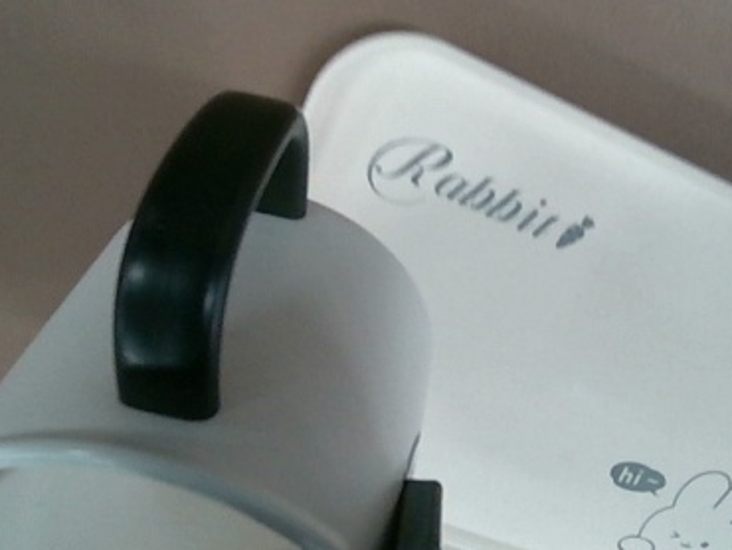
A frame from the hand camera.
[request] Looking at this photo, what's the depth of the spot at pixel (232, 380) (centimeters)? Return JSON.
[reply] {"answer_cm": 12.0}
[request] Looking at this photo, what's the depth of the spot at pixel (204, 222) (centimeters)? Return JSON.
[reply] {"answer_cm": 10.3}
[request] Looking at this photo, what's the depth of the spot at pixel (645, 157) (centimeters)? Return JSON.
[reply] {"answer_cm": 27.2}
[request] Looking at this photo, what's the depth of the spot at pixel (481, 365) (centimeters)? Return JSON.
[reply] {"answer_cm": 31.8}
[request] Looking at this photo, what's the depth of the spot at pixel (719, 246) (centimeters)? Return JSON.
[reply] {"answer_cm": 28.7}
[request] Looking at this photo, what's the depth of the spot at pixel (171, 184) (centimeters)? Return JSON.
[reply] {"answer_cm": 10.5}
